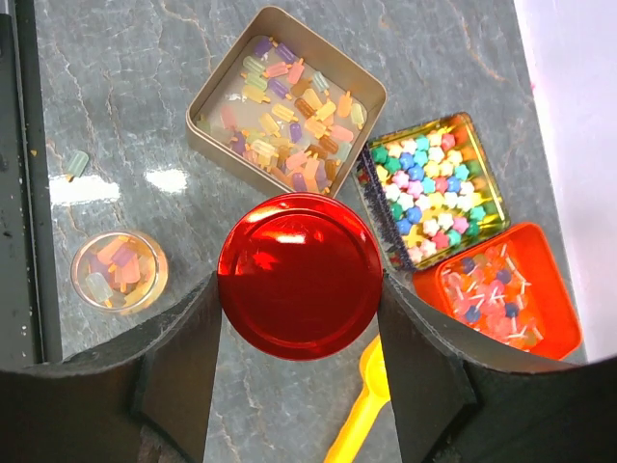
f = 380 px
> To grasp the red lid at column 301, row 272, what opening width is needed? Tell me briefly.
6.3 cm, roughly.
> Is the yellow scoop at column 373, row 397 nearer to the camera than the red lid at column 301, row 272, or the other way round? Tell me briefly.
The red lid, it seems.
